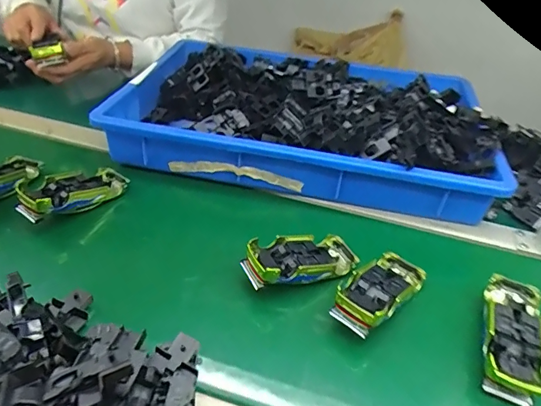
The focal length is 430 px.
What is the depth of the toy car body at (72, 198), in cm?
55.3
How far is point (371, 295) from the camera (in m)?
0.446
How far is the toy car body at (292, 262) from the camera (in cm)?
48.7
